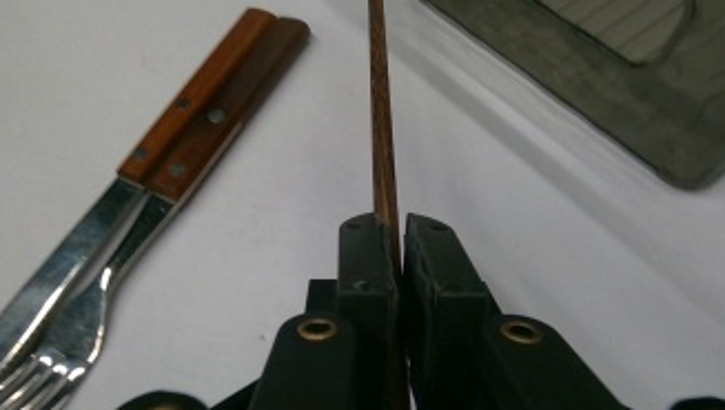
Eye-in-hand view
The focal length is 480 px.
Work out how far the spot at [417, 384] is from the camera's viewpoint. 7.9 centimeters
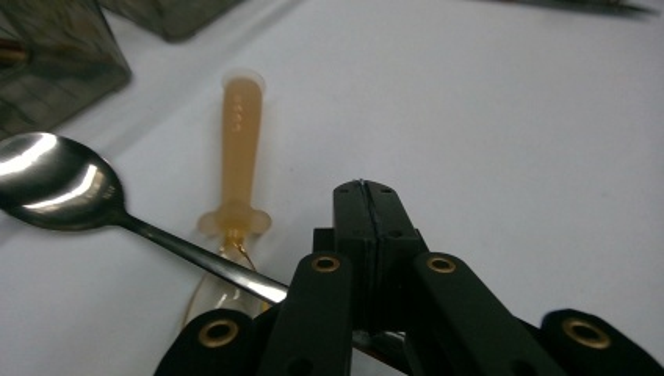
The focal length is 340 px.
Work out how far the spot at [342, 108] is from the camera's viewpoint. 17.7 centimeters
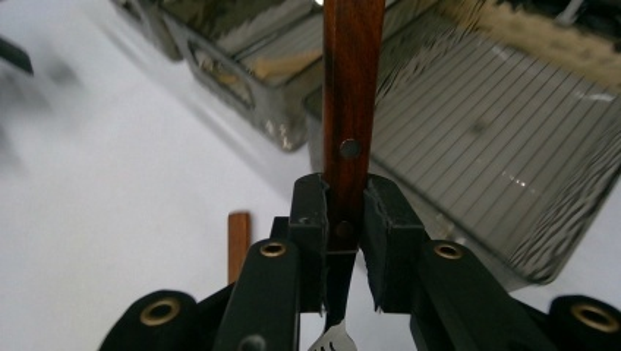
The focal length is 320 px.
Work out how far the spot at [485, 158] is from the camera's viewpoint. 25.1 centimeters
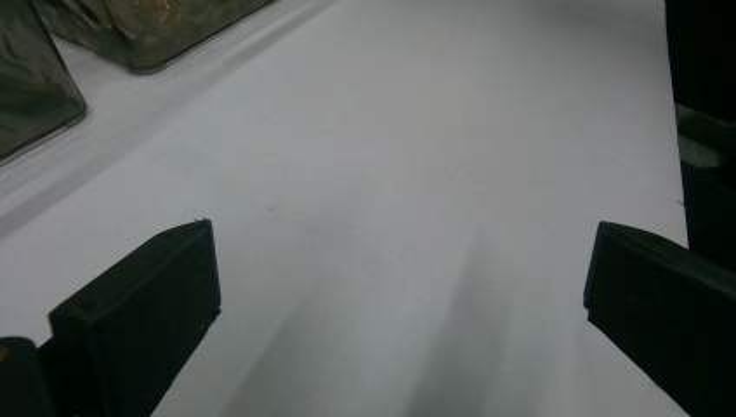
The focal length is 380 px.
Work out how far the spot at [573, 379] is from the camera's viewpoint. 12.4 centimeters
